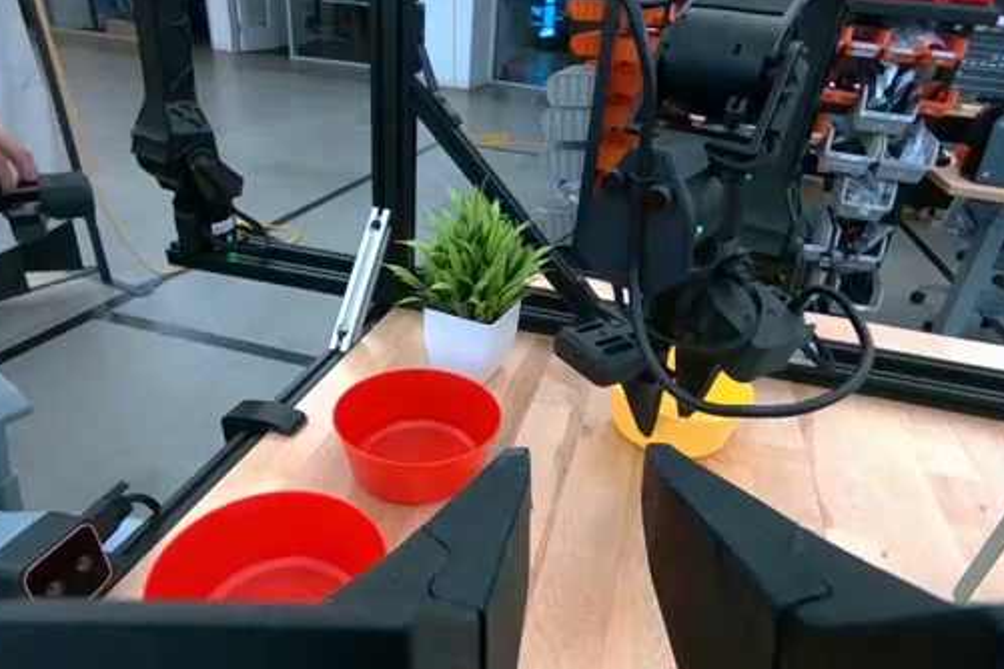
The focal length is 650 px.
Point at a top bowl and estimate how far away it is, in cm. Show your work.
Position in the image: (419, 415)
Opposite edges: (351, 460), (496, 402)
Size in the image = sqrt((496 - 351)**2 + (460 - 402)**2) = 156 px
Physical size ~ 11.5 cm
Depth = focal length * physical size / size in the image = 650 * 11.5 / 156 = 47.9 cm
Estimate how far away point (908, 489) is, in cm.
50.4
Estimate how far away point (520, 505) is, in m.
0.08
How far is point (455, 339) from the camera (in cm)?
55.6
